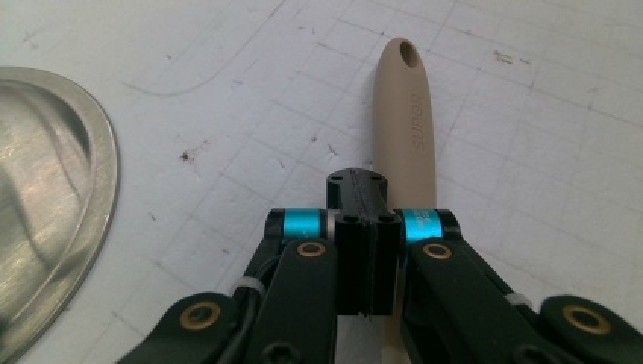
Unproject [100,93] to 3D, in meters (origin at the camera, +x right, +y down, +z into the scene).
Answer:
(-0.103, -0.041, 0.152)

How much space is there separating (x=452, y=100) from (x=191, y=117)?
0.114 meters

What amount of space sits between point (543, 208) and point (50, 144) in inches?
7.67

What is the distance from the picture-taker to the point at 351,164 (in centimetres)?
13.1

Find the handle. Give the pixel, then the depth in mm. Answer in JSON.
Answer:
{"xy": [402, 114], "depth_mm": 103}

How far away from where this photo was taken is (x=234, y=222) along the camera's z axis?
12.2cm

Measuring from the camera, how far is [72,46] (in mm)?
166

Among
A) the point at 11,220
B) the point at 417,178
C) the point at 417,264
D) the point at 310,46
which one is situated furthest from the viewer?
the point at 310,46

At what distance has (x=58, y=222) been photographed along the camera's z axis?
0.121m

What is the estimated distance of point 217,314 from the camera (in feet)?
0.168

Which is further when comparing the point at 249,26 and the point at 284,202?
the point at 249,26

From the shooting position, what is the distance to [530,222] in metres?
0.118

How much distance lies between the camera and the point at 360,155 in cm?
13.2

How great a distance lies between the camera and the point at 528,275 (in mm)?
110

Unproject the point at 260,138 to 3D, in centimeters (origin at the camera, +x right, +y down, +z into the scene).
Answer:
(-2.6, -1.8, 13.7)

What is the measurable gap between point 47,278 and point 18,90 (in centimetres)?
9.4

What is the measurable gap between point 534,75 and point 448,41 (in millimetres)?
41
